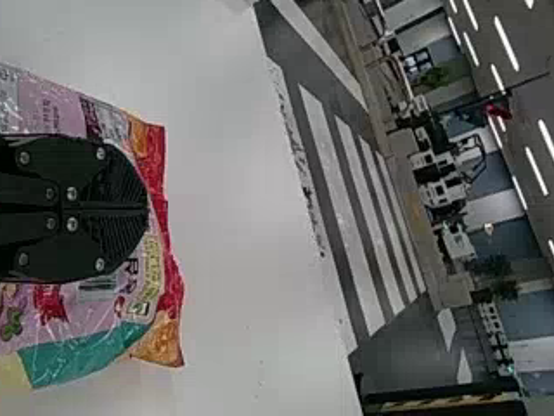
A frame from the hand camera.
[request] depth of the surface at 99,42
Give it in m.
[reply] 0.305 m
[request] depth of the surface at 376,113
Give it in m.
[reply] 6.590 m
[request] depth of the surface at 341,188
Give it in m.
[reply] 3.588 m
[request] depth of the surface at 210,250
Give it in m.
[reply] 0.342 m
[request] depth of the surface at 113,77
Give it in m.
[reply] 0.305 m
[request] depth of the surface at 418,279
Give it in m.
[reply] 5.495 m
